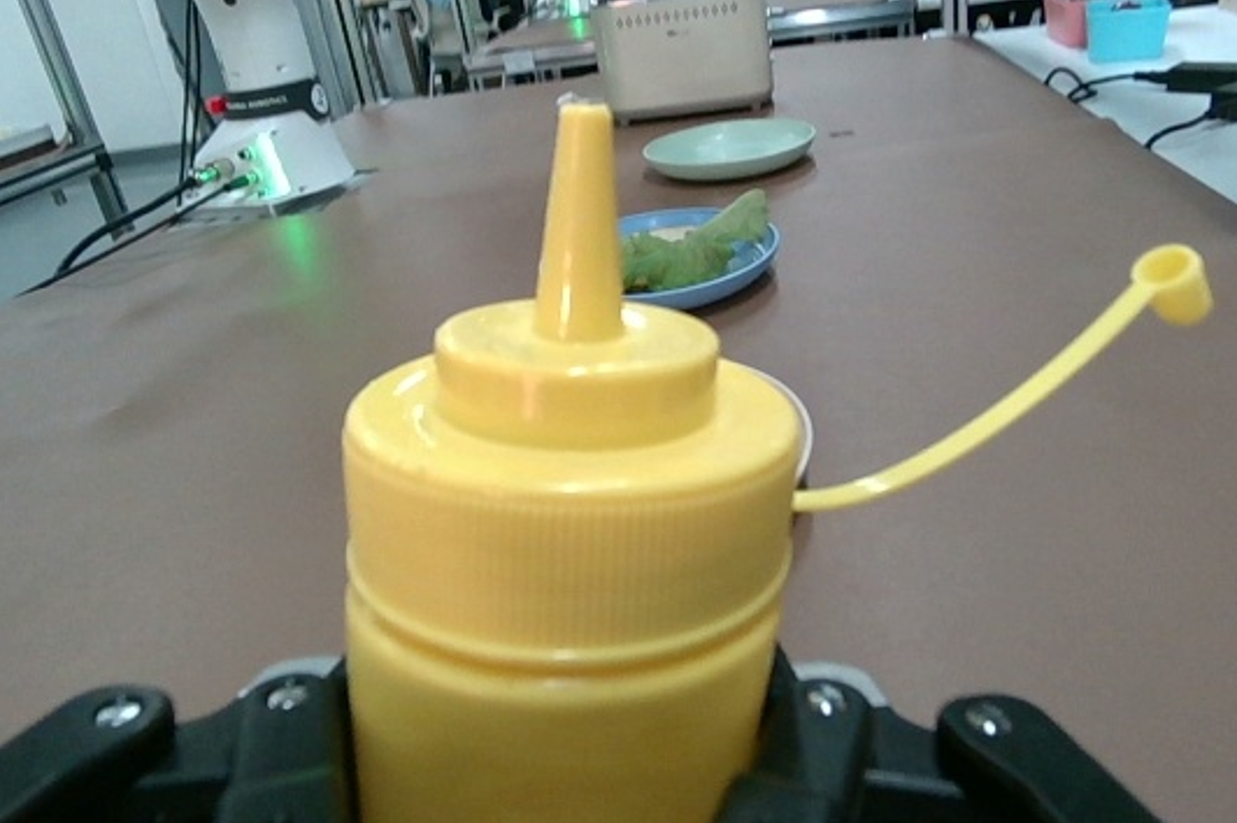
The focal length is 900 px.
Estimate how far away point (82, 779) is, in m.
0.096
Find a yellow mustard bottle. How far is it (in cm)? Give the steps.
Location: (570, 480)
Edges: (347, 474), (794, 474)
Apparent span = 794 - 347 = 447 px
True span ~ 4.8 cm
Depth = focal length * true span / apparent span = 900 * 4.8 / 447 = 9.7 cm
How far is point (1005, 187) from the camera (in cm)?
84.1
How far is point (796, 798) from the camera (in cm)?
9.1
